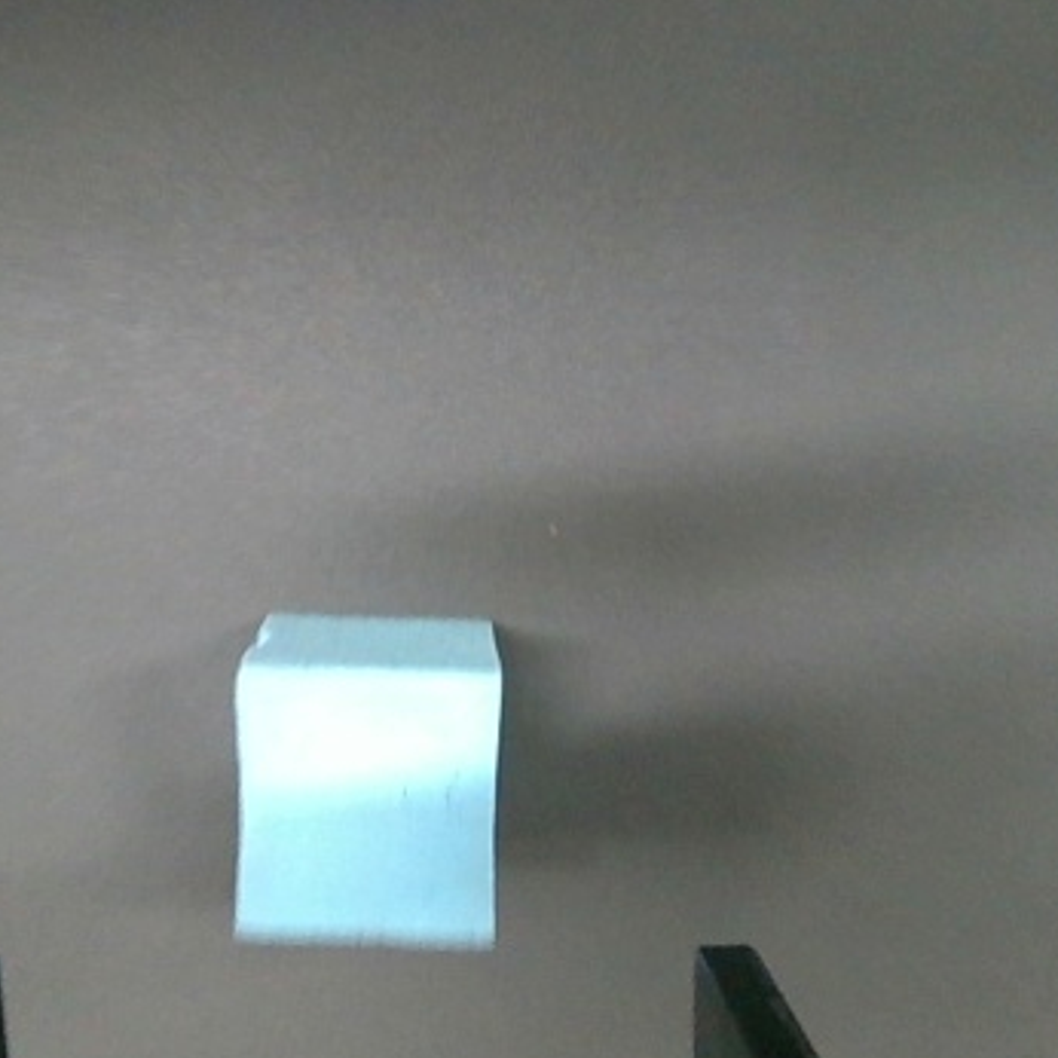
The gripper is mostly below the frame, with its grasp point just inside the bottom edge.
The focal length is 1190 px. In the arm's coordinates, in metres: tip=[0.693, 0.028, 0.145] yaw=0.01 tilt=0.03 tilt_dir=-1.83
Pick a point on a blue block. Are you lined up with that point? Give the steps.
Blue block: at (368, 717)
Going straight down, the gripper lands at: (385, 814)
Gap right in the picture ≈ -0.003 m
Gap up in the picture ≈ 0.022 m
Picture right, in the arm's axes = (cos(yaw), sin(yaw)) = (cos(0.01), sin(0.01)) = (1.000, 0.010)
Picture up, in the arm's axes = (-sin(yaw), cos(yaw)) = (-0.010, 1.000)
Move = gap right × picture right + gap up × picture up = -0.003 × (1.000, 0.010) + 0.022 × (-0.010, 1.000) = (-0.003, 0.022) m
Target = tip + move = (0.693, 0.028) + (-0.003, 0.022) = (0.690, 0.050) m
Distance to move = √((-0.003)² + 0.022²) = 0.022 m
Lined up (within 0.02 m)? 0.022 ≥ 0.02, so no
